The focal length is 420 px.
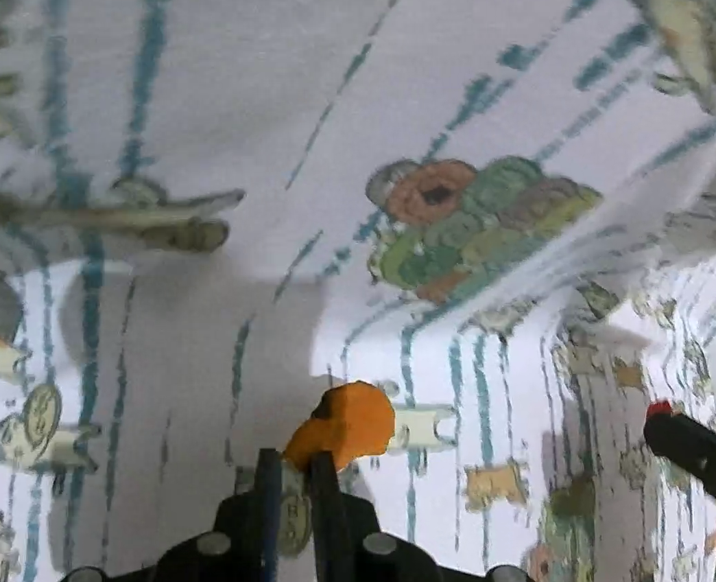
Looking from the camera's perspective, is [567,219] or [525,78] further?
[567,219]

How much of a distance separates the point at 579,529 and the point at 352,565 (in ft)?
0.733

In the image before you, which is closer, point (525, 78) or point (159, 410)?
point (525, 78)

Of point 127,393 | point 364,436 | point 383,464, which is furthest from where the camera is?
point 383,464

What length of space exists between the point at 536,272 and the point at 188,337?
15.5 cm

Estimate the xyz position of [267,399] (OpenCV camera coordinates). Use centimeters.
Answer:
(-4.1, 5.0, 18.6)

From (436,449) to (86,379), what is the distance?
0.571ft

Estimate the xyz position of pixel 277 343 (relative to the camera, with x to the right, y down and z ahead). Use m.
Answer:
(-0.037, 0.024, 0.190)

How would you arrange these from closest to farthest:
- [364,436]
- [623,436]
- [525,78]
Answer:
[525,78] → [364,436] → [623,436]

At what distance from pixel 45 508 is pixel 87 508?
0.067 ft

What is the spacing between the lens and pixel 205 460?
163 mm

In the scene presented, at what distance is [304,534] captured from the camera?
0.527ft

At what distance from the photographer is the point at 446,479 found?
198 millimetres

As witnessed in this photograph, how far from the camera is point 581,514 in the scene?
0.216 m

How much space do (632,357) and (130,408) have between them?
1.180 feet

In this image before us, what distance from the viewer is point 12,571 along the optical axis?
102 millimetres

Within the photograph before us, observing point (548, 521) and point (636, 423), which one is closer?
point (548, 521)

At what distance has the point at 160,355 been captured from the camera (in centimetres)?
16.8

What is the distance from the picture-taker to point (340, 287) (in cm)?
16.7

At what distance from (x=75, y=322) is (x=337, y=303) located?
11.1cm

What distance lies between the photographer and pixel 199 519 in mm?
150

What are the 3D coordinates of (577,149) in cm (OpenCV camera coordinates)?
(6.3, -4.1, 10.3)

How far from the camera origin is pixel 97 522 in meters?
0.132
